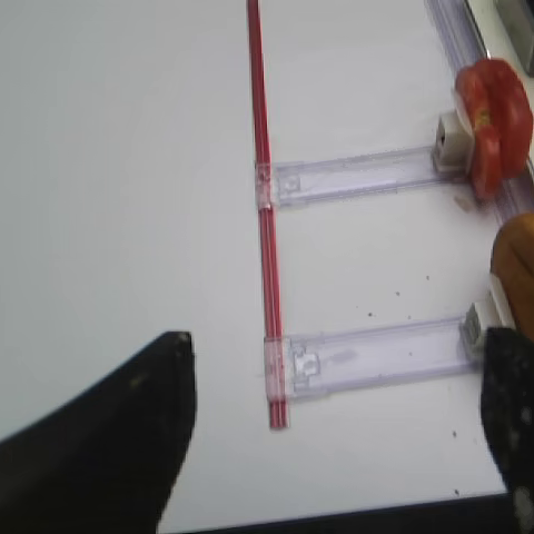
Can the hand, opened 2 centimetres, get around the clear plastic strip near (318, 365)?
Nope
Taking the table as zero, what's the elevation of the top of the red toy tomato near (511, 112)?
7.0 centimetres
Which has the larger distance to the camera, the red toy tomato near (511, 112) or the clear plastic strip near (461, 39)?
The clear plastic strip
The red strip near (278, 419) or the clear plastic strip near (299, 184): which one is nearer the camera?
The red strip
